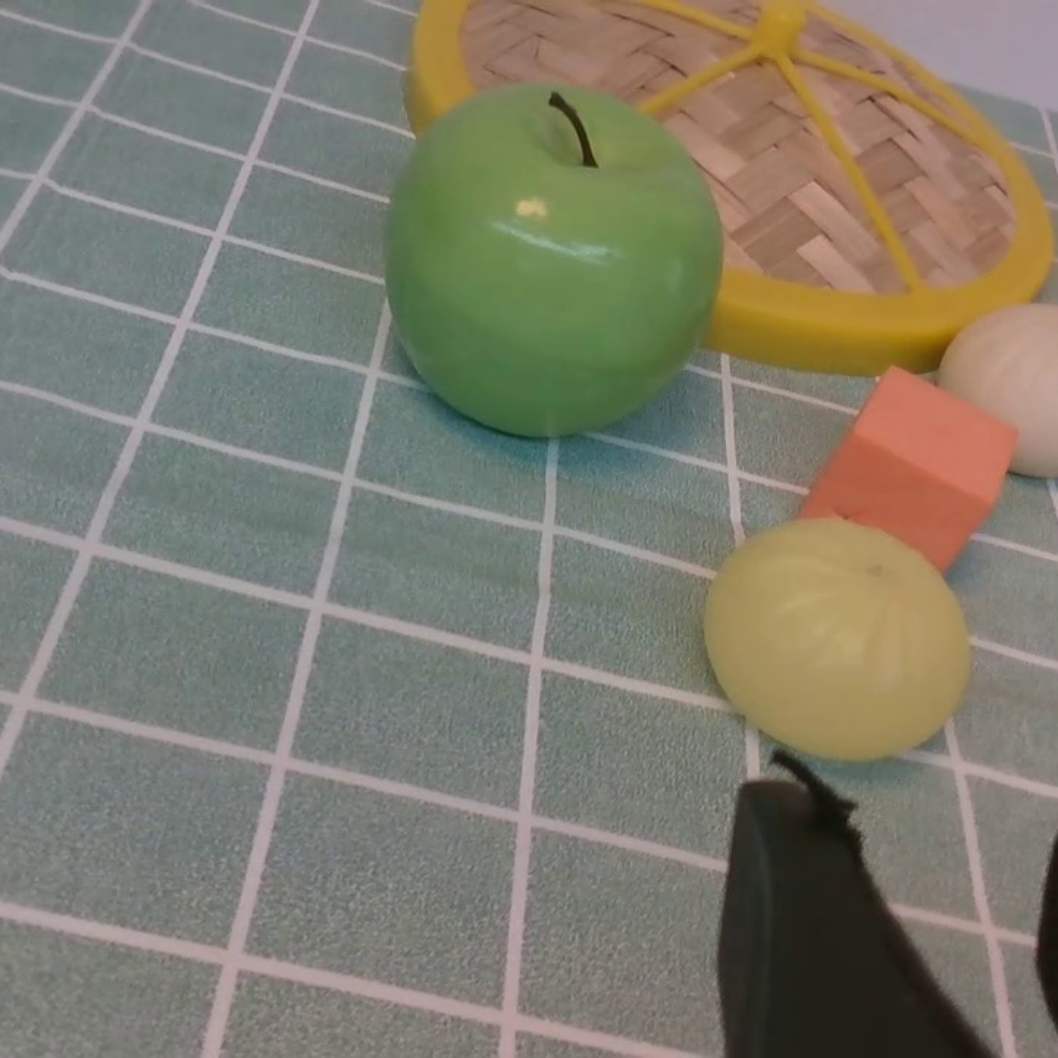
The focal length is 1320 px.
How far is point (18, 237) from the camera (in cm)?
33.4
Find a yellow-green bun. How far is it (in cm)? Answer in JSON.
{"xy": [833, 639], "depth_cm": 26.1}
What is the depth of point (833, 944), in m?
0.090
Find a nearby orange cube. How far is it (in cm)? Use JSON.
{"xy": [913, 463], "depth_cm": 30.5}
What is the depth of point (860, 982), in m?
0.086
